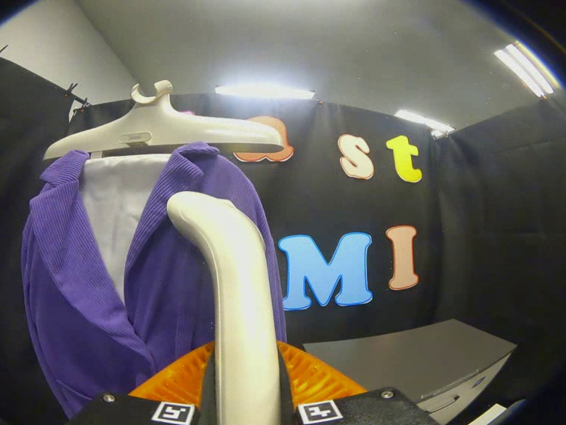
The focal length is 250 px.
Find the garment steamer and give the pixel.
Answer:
[238, 310]

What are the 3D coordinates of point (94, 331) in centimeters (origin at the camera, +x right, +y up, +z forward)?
(-20.5, -14.8, 18.0)

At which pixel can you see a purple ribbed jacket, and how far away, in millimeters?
[88, 288], 188 millimeters

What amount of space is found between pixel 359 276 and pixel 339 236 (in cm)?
19.0

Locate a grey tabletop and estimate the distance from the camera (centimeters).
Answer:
(418, 363), 37.1 centimeters

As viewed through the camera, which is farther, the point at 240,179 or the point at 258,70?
the point at 258,70

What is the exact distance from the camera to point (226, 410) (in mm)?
63

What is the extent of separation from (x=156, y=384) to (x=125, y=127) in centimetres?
37.4

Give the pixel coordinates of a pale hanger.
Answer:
(163,132)

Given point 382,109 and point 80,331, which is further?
point 382,109

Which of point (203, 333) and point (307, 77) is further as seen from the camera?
point (307, 77)

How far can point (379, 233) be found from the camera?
0.931 metres

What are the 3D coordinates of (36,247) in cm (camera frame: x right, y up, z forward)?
(-28.6, -3.7, 17.4)

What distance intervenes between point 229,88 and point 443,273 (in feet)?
9.951

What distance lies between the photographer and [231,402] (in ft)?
0.217

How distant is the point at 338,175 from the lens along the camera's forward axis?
96.3cm

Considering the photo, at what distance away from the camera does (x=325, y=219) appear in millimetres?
905

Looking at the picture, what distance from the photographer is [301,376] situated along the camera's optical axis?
0.266 feet

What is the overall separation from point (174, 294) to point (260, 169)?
2.461ft

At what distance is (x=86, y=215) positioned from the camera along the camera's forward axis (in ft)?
0.743

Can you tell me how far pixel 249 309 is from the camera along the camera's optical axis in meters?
0.102
